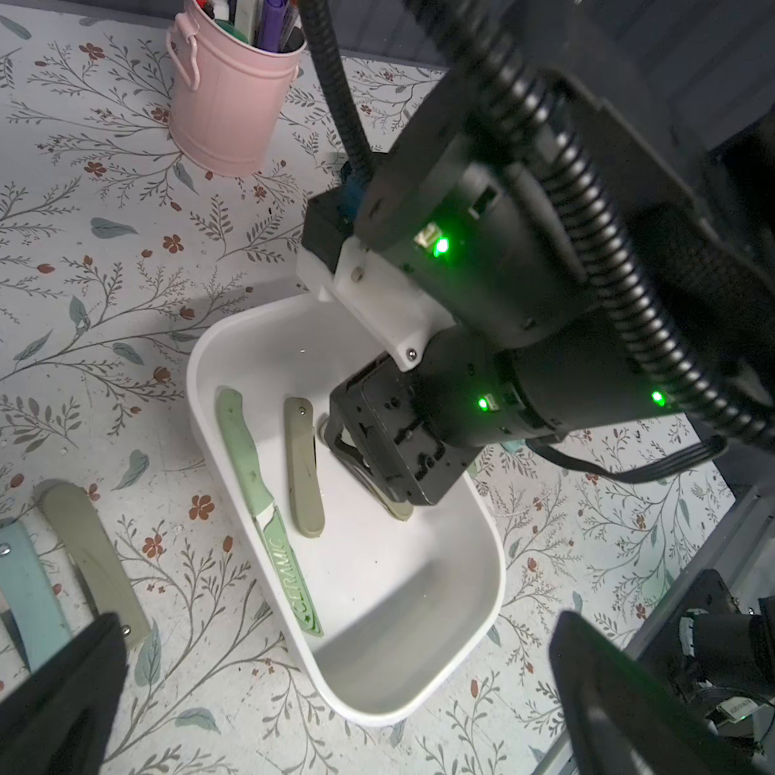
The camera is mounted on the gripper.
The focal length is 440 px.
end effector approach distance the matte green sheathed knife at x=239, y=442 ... 208 millimetres
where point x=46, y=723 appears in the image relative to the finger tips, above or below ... below
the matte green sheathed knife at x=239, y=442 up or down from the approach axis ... down
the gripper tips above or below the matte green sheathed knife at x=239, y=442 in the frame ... below
